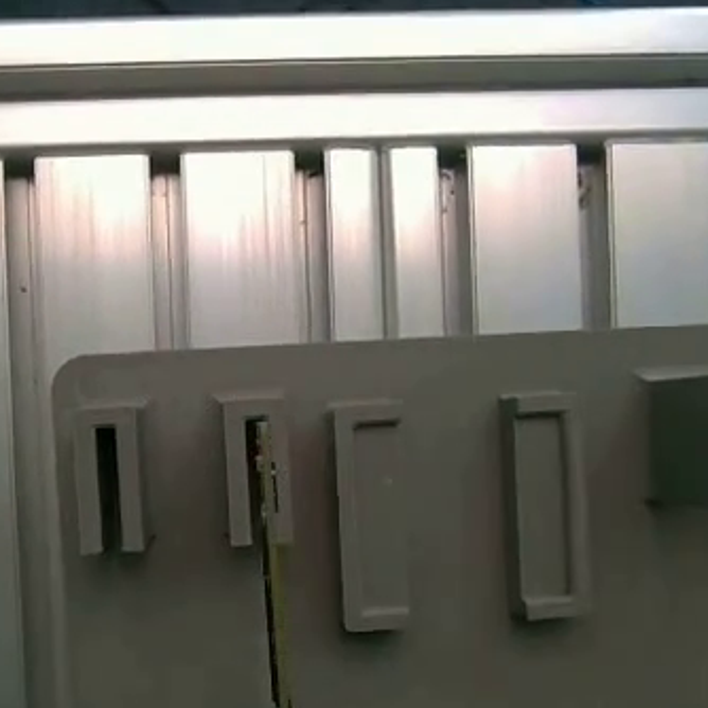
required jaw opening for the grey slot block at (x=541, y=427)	2.0 centimetres
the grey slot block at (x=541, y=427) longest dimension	5.8 centimetres
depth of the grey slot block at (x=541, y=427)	21.8 centimetres
